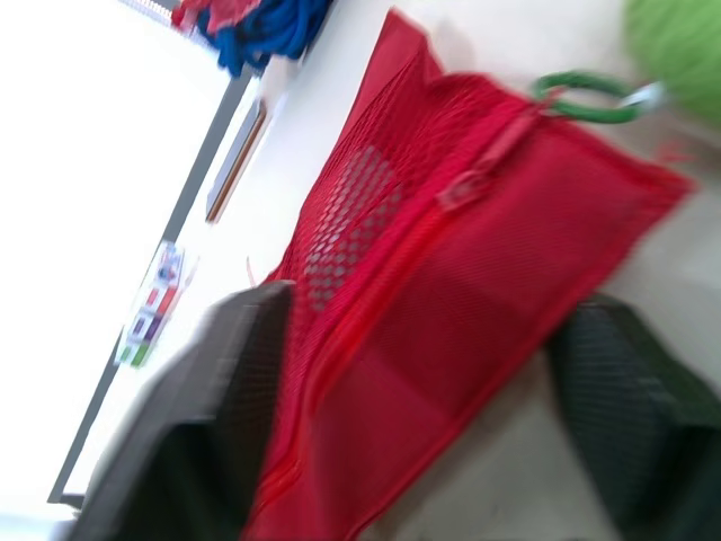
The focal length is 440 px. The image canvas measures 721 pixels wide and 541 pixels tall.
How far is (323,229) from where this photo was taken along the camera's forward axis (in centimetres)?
17.4

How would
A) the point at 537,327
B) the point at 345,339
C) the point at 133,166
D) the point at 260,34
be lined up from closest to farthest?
the point at 537,327 < the point at 345,339 < the point at 260,34 < the point at 133,166

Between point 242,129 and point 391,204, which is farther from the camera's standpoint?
point 242,129

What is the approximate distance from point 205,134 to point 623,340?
0.84m

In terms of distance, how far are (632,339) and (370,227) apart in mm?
94

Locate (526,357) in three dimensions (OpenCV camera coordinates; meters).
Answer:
(0.031, 0.016, 0.082)

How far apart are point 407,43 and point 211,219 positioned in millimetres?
431

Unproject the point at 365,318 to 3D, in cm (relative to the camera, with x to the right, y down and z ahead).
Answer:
(0.1, 1.2, 11.1)

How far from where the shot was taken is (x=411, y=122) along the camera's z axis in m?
0.16

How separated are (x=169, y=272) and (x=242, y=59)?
33.0cm

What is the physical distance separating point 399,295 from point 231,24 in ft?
1.20

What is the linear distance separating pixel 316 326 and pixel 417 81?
0.319ft

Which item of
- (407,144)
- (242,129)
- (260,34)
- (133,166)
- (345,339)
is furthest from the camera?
(133,166)

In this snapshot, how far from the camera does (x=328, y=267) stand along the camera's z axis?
0.16 meters

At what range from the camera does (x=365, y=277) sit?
0.12 meters

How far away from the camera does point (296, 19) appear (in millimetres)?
384

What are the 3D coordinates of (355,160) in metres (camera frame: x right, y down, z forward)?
(-0.002, -0.043, 0.171)

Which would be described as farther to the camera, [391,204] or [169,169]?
[169,169]

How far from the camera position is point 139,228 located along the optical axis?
33.79 inches

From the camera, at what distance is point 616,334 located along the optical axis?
0.07 metres

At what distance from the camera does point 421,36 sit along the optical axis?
0.558 ft

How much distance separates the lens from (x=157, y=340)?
61.4 cm
